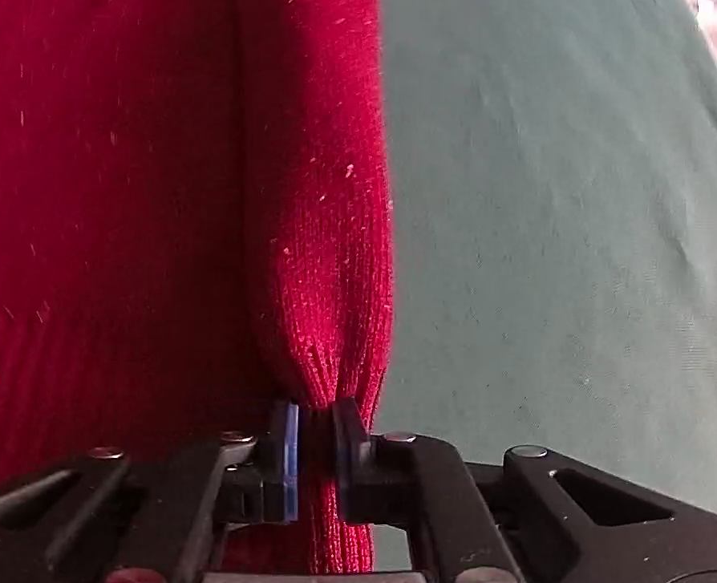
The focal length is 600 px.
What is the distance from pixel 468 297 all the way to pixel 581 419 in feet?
0.214

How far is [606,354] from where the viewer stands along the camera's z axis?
0.748 ft

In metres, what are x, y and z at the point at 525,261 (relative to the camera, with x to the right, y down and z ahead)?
(0.070, -0.012, 0.243)

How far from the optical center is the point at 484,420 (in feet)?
0.683

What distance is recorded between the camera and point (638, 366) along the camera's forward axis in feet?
0.747

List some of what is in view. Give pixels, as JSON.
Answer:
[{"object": "dark red sweater", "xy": [6, 160]}, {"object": "green table cover", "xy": [551, 128]}]

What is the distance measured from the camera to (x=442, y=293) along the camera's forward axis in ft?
0.752

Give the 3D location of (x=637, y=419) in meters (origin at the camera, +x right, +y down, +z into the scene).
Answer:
(0.112, 0.051, 0.217)

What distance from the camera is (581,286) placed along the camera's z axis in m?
0.241

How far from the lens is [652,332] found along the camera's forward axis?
0.775 feet

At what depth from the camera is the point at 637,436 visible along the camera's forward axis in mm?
214

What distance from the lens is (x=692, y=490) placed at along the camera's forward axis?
0.673 ft
